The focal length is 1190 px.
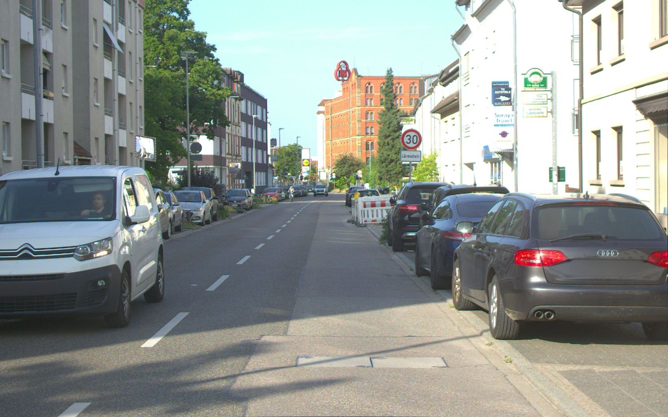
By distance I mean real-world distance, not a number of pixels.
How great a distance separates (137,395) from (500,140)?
135ft

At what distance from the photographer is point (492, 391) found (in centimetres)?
873

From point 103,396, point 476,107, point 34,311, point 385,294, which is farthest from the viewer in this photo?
point 476,107

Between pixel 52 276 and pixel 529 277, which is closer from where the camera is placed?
pixel 529 277

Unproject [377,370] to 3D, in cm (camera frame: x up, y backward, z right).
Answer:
(-135, -969, 37)

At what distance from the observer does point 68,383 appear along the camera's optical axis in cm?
928

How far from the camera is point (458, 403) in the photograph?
8.33 meters

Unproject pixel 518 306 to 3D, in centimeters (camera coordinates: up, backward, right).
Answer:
(-93, -1094, 171)

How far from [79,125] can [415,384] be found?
42.5 metres

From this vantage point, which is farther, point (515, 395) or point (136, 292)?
point (136, 292)

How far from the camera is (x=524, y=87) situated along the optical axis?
153 feet

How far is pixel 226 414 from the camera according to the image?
7.92 m

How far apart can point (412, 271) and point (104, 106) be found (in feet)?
120

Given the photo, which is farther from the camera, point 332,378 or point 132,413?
point 332,378

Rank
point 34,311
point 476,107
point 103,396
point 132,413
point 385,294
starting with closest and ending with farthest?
point 132,413 → point 103,396 → point 34,311 → point 385,294 → point 476,107

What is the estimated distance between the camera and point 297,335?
39.4ft

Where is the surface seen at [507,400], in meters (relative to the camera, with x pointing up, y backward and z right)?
(-1.39, -8.48, 1.25)

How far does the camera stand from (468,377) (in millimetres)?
9539

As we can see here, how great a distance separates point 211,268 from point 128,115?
40.0 metres

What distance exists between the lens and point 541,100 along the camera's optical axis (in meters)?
38.6

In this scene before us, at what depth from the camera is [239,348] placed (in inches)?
438

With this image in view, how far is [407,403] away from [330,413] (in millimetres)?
604

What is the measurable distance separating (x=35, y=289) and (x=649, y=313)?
6.16 m
